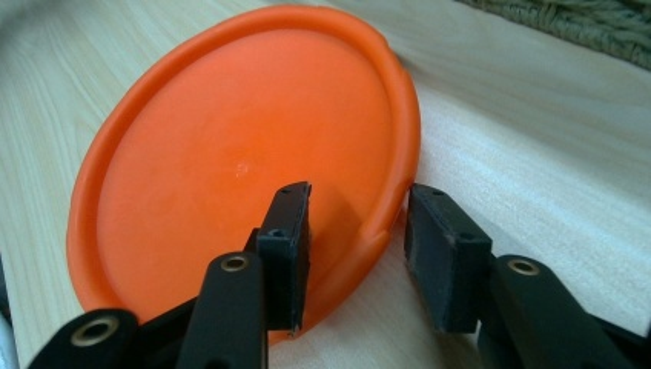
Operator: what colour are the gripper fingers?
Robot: black
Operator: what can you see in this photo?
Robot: a round orange plate-like disc, a black two-fingered gripper, a pale wood-grain surface and something green and woven in the corner.
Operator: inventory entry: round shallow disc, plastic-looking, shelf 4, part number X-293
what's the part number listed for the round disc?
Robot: X-293
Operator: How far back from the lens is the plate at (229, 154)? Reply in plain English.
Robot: Close to 14.7 cm.
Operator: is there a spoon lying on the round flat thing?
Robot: no, there's no spoon on it.
